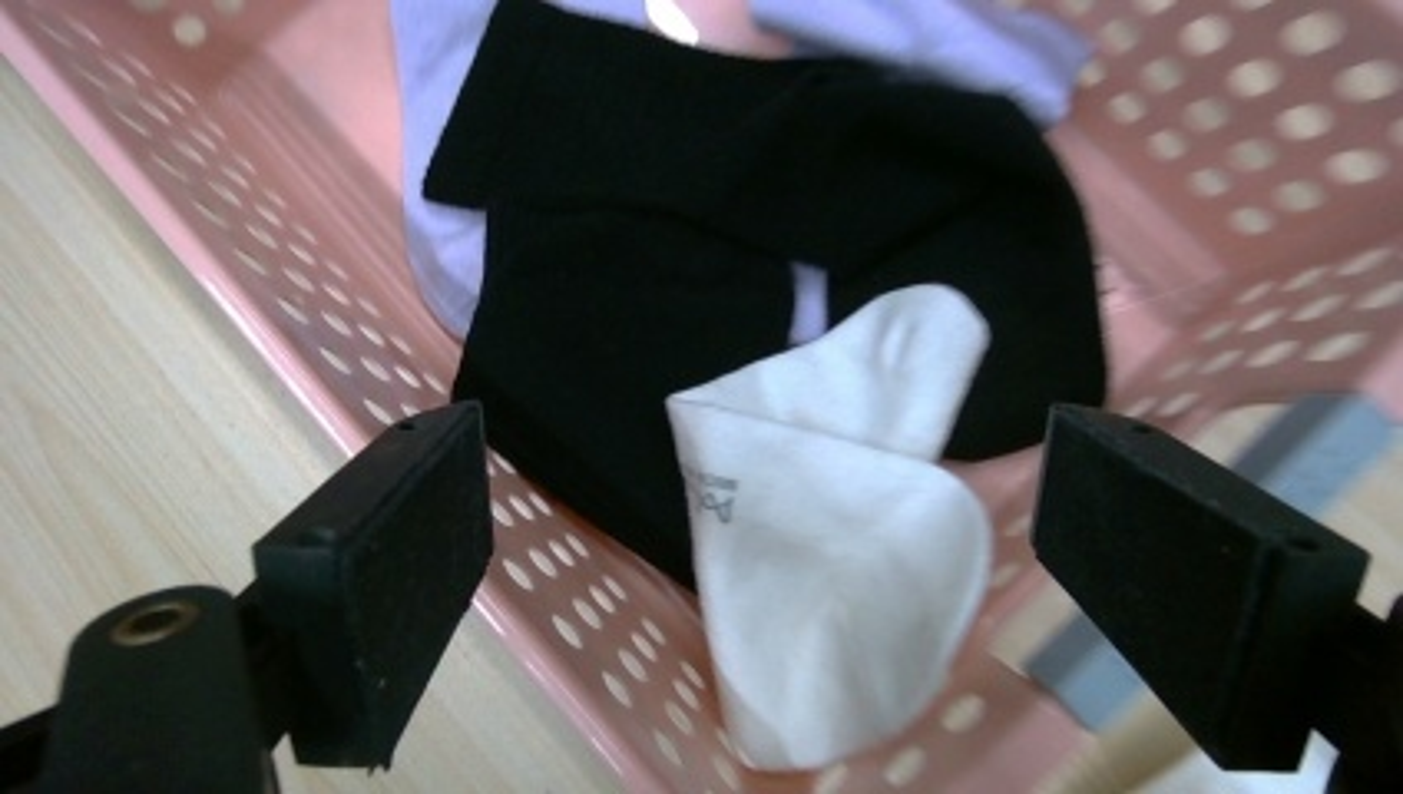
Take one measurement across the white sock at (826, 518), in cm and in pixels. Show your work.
True size ≈ 6.7 cm
Edge pixels: (688, 521), (986, 516)
Size in the image = √((986 − 688)² + (521 − 516)²) = 298 px
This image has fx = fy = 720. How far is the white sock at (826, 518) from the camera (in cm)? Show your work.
Depth = focal length × true size / size in the image = 720 × 6.7 / 298 = 16.2 cm
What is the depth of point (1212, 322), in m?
0.195
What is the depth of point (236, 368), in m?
0.226
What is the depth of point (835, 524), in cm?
16.9
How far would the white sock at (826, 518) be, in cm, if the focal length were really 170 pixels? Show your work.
Depth = focal length × true size / size in the image = 170 × 6.7 / 298 = 3.8 cm
